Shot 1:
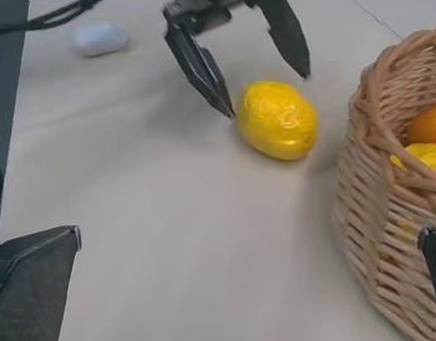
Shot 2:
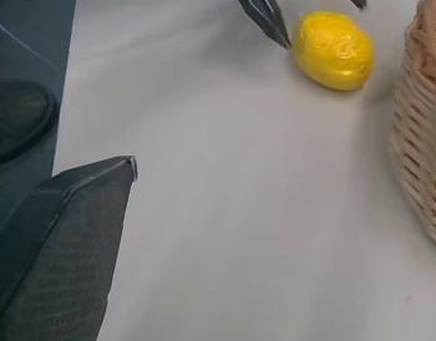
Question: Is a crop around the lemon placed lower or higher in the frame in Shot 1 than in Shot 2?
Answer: Lower.

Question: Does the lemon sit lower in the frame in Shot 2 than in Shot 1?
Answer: No.

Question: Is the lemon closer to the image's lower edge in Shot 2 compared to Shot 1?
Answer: No.

